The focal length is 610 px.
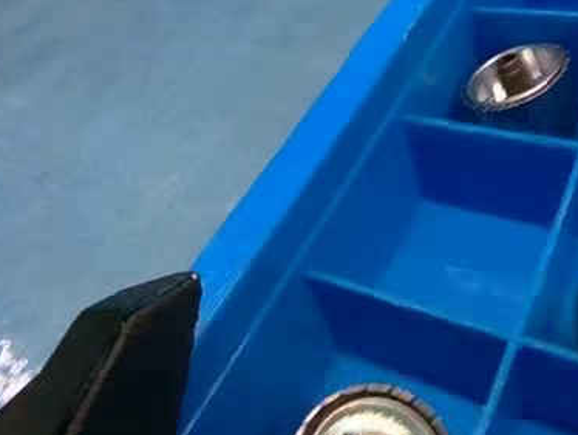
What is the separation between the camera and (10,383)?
0.21 meters

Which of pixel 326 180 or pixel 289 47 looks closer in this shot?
pixel 326 180

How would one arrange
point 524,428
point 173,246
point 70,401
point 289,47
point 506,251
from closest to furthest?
point 70,401, point 524,428, point 506,251, point 173,246, point 289,47

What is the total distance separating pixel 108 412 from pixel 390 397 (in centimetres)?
7.9

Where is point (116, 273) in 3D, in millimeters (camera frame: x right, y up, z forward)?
(-62, -20, 229)

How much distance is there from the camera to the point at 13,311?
0.759ft

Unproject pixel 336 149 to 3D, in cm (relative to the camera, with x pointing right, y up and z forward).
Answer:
(1.1, 1.6, 14.4)

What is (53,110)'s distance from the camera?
0.33m

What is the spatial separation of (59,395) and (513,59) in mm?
174

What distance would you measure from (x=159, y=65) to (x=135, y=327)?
270 millimetres

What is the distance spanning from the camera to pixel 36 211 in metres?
0.27

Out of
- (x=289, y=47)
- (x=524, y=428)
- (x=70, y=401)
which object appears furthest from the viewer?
(x=289, y=47)

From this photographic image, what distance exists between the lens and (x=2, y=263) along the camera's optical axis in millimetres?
252

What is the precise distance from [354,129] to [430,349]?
5.5 cm

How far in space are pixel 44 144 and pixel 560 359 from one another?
262mm

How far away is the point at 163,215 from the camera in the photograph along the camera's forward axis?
0.801ft

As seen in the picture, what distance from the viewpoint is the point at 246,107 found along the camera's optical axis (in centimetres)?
27.9

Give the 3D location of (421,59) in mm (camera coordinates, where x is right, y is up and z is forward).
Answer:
(39, 46, 175)

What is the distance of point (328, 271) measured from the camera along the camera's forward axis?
0.497 feet

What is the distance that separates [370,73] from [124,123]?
172mm

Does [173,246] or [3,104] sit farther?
[3,104]

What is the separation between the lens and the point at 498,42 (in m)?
0.20
